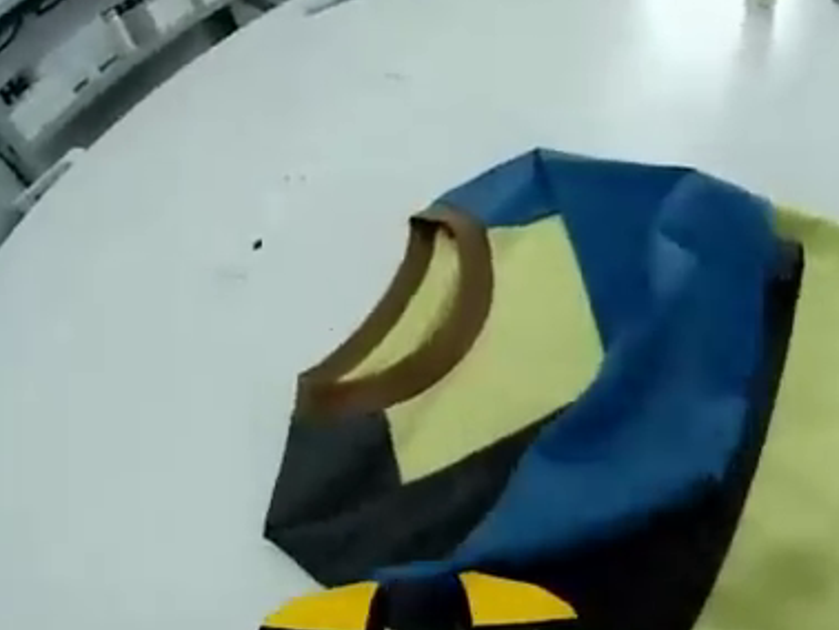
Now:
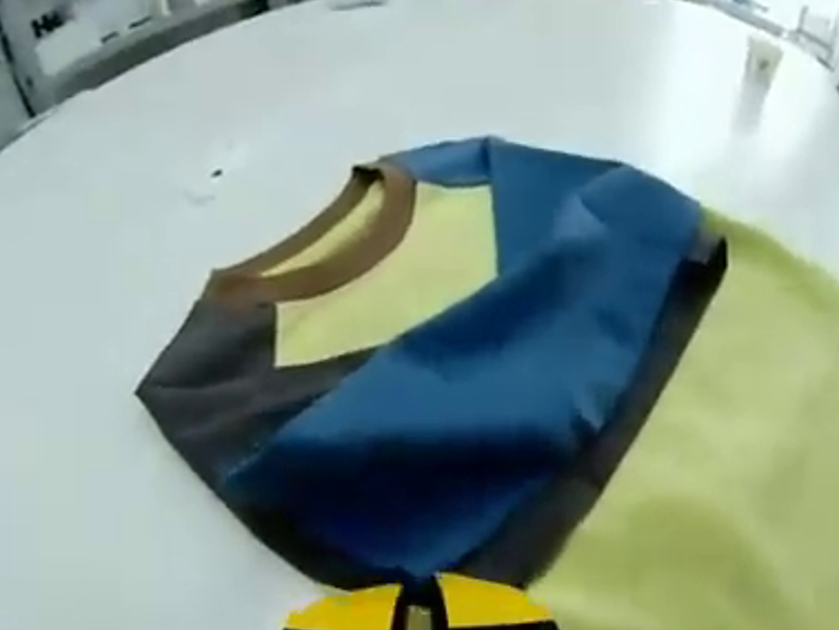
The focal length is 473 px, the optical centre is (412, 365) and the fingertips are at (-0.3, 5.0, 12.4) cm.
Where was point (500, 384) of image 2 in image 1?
[633, 471]
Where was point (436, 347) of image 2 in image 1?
[567, 446]
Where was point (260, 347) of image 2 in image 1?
[381, 462]
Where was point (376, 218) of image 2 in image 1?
[458, 285]
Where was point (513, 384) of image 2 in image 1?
[642, 466]
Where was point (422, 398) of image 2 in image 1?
[562, 501]
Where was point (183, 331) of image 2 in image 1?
[289, 455]
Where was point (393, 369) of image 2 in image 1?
[534, 481]
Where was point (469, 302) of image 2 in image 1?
[591, 389]
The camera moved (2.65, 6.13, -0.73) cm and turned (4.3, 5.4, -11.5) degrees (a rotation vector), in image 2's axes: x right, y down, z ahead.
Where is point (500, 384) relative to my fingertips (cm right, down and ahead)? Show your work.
Match in image 1: (633, 471)
Lens distortion: too large to triangulate
Depth: about 17.8 cm
Right of the camera = (x - centre x) * depth / focal length = (500 - 412) * 17.8 / 473 = 3.3 cm
Down from the camera = (y - centre y) * depth / focal length = (384 - 365) * 17.8 / 473 = 0.7 cm
From the fingertips = (right, down, depth) - fingertips = (3.3, 0.7, 17.8) - (-0.3, 5.0, 12.4) = (3.6, -4.3, 5.4) cm
Between the fingers? no
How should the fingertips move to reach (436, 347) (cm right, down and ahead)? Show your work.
Match in image 1: (567, 446)
Lens distortion: small
Corrected for the turn = (567, 446) rotated by (-4.3, -5.4, 11.5) degrees = (499, 505)
Shift in y = 505 - 347 = 158 px
Pixels from centre = 505 - 365 = 140 px
Depth = (focal length * move down - pixels from centre * move ahead) / shift = (473 * 6.13 - 140 * (-0.73)) / 158 = (2899.49 - (-102.2)) / 158 = 3001.69 / 158 = 19.0 cm
Right of the camera = (x - centre x) * depth / focal length = (436 - 412) * 19.0 / 473 = 1.0 cm
Down from the camera = (y - centre y) * depth / focal length = (347 - 365) * 19.0 / 473 = -0.7 cm
From the fingertips = (right, down, depth) - fingertips = (1.0, -0.7, 19.0) - (-0.3, 5.0, 12.4) = (1.3, -5.7, 6.6) cm
Between the fingers? no
